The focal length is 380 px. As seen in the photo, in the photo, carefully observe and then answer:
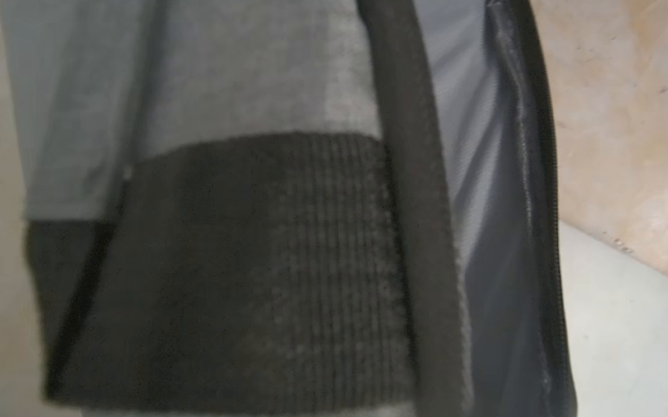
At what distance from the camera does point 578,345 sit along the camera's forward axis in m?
0.202

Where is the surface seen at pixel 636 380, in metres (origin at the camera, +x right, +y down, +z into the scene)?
(0.175, 0.094, 0.193)

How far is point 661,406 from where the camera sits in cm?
18.9

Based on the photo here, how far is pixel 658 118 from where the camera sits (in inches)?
7.72

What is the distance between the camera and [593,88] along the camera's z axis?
206mm

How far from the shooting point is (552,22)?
0.214 metres

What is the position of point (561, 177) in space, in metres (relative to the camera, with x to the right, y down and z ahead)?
(0.140, -0.018, 0.210)

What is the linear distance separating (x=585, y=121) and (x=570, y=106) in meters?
0.013

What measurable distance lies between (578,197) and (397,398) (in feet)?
0.713

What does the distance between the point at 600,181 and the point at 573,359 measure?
0.101m

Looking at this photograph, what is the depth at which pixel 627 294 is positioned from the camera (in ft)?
0.642

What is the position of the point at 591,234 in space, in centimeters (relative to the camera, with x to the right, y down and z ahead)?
(15.4, 1.5, 20.2)

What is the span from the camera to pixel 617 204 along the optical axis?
0.201m

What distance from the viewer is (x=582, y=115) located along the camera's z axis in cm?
20.7

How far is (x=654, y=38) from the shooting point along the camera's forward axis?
197 millimetres

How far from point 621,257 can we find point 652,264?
0.064 ft

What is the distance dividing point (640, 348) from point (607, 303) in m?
0.030
